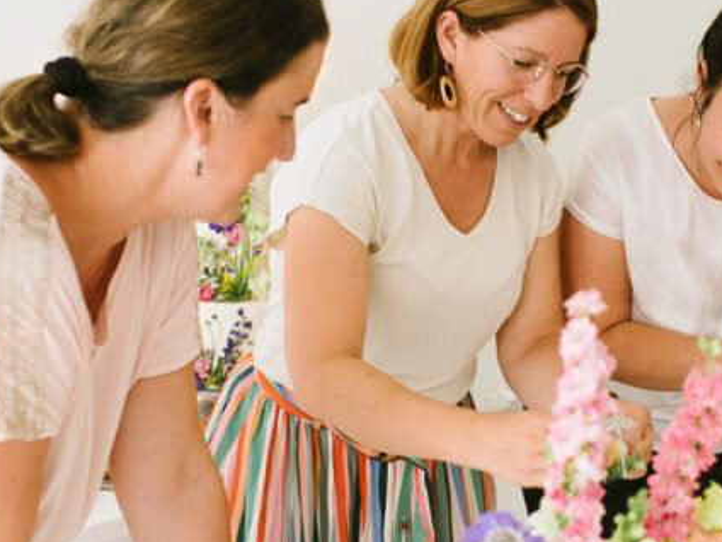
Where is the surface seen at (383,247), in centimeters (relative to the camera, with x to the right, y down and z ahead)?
(3, -3, 170)

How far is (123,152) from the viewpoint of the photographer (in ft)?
3.77

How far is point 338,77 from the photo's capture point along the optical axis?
2.87m

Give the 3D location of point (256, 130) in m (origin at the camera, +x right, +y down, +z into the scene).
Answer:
(-0.09, -0.12, 1.16)

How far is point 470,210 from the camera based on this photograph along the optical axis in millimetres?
1776

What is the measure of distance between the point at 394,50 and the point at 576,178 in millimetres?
450

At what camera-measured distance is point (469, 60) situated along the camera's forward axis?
166cm

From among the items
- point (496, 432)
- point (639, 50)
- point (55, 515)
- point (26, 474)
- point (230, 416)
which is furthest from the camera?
point (639, 50)

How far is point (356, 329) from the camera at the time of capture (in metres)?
1.62

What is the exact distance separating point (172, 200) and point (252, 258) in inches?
51.2

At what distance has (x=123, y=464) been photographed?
144cm

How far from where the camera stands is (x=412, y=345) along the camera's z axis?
1.77m

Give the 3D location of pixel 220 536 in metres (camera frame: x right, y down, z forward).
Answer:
(-0.15, 0.28, 1.46)

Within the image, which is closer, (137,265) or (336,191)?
(137,265)

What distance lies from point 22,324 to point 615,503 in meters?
1.21

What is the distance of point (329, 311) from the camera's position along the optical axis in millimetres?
1599

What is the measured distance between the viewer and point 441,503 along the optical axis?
1.88 m

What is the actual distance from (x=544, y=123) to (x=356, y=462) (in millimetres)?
518

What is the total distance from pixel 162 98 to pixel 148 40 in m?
0.05

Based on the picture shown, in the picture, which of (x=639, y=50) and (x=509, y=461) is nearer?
(x=509, y=461)

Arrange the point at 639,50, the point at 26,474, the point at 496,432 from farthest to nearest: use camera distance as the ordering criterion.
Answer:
1. the point at 639,50
2. the point at 496,432
3. the point at 26,474

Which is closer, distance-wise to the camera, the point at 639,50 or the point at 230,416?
the point at 230,416

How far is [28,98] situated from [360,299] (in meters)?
0.59
